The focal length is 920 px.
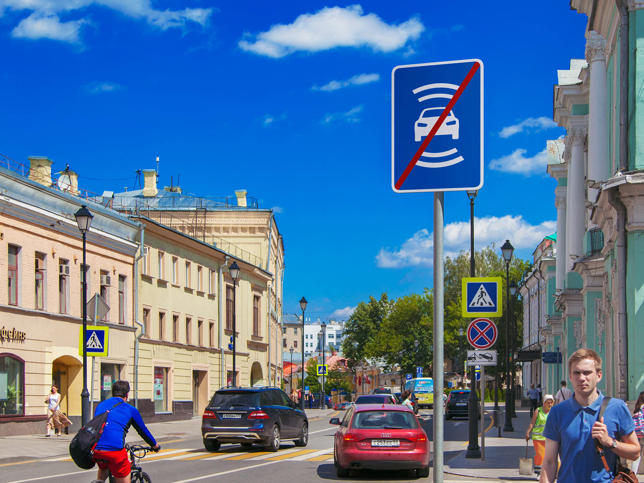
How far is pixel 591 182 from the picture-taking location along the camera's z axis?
22.9 meters

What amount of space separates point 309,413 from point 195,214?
17.0 metres

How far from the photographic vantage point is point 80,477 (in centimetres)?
1772

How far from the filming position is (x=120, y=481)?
10.3 metres

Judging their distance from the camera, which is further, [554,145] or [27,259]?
[554,145]

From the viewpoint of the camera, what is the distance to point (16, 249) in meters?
33.6

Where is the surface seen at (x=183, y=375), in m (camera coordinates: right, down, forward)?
(-7.43, 7.24, 49.64)

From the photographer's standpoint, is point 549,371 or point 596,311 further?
point 549,371

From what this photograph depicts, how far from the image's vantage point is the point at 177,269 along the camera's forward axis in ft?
162

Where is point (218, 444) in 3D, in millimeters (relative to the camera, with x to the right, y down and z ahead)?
(-2809, 5501, 24900)

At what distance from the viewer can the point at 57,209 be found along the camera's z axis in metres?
36.4

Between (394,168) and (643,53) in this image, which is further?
(643,53)

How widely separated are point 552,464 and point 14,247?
3042cm

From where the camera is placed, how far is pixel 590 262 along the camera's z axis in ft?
86.4

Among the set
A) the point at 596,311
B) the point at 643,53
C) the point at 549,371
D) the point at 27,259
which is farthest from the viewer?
the point at 549,371

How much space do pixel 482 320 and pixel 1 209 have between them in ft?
62.0

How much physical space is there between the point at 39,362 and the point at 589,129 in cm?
2152

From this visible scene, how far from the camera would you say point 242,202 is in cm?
7081

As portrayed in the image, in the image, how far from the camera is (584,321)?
32.5 meters

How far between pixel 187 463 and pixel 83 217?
35.5ft

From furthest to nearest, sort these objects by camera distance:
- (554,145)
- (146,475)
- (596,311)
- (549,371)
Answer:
(549,371), (554,145), (596,311), (146,475)

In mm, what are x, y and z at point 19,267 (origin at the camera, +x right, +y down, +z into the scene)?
(-10851, 965, 33589)

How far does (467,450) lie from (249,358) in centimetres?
4190
